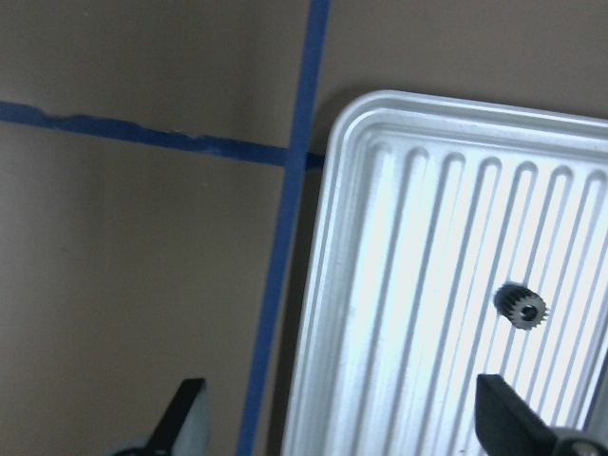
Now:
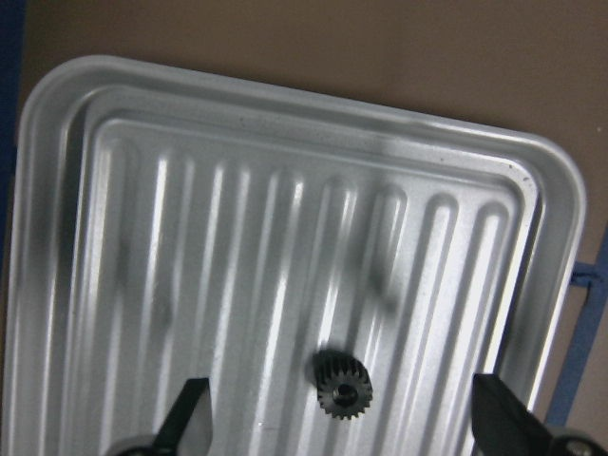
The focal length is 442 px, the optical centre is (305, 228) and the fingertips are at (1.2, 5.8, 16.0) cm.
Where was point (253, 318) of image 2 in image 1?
[459, 265]
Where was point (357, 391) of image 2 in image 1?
[537, 310]
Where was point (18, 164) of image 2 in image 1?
[329, 166]
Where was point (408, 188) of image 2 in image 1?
[573, 168]
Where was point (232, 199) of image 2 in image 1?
[452, 182]
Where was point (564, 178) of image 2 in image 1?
out of view
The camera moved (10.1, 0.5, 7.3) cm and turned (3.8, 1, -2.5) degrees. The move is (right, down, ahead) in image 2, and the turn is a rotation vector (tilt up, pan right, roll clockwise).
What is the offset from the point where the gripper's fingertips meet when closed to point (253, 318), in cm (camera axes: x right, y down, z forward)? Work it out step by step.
Match in image 1: (459, 265)
Lens distortion: small
Without the rotation = (459, 265) rotated by (-3.8, -1, 2.5) degrees = (449, 301)
Disparity in x = 449 - 253 = 196 px
Pixels from centre = 449 - 305 = 144 px
Depth = (focal length · move right - pixels from centre · move ahead) / disparity = (442 · 10.1 - 144 · 7.3) / 196 = (4464.2 - 1051.2) / 196 = 3413 / 196 = 17.4 cm
Right of the camera = (x - centre x) · depth / focal length = (253 - 305) · 17.4 / 442 = -2.0 cm
Down from the camera = (y - centre y) · depth / focal length = (318 - 228) · 17.4 / 442 = 3.5 cm
From the fingertips = (right, down, depth) - fingertips = (-2.0, 3.5, 17.4) - (1.2, 5.8, 16.0) = (-3.2, -2.3, 1.4) cm
Would closing now pinch that exact spot? no
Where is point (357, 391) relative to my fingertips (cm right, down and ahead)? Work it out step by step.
Match in image 1: (537, 310)
Lens distortion: small
Without the rotation = (537, 310) rotated by (-3.8, -1, 2.5) degrees = (526, 350)
Disparity in x = 526 - 357 = 169 px
Pixels from centre = 526 - 305 = 221 px
Depth = (focal length · move right - pixels from centre · move ahead) / disparity = (442 · 10.1 - 221 · 7.3) / 169 = (4464.2 - 1613.3) / 169 = 2850.9 / 169 = 16.9 cm
Right of the camera = (x - centre x) · depth / focal length = (357 - 305) · 16.9 / 442 = 2.0 cm
Down from the camera = (y - centre y) · depth / focal length = (391 - 228) · 16.9 / 442 = 6.2 cm
From the fingertips = (right, down, depth) - fingertips = (2.0, 6.2, 16.9) - (1.2, 5.8, 16.0) = (0.8, 0.4, 0.9) cm
Would closing now pinch that exact spot? maybe
